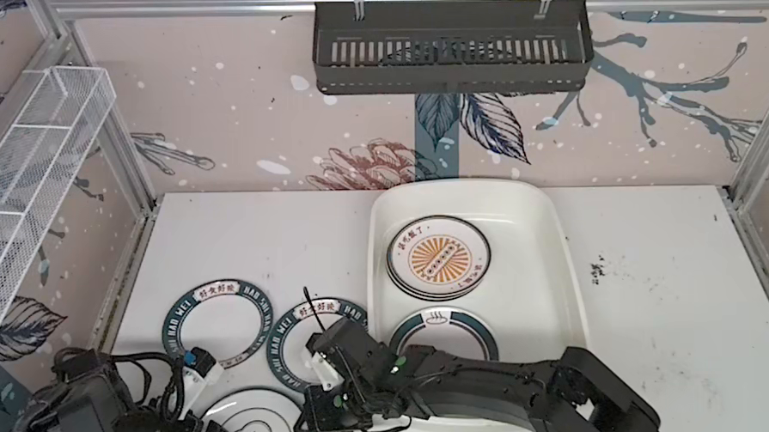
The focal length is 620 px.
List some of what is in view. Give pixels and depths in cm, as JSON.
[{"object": "large orange sunburst plate", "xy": [431, 258], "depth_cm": 110.3}]
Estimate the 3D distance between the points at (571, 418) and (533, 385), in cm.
5.0
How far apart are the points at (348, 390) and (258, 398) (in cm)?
18.5
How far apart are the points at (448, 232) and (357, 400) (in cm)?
43.3
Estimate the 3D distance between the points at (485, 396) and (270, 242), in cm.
66.2
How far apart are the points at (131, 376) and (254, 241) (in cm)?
41.9
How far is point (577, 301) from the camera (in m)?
0.96
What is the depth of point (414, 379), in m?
0.71
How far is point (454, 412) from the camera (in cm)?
67.8
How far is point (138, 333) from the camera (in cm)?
103.3
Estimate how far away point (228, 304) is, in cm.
107.3
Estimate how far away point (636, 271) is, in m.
1.11
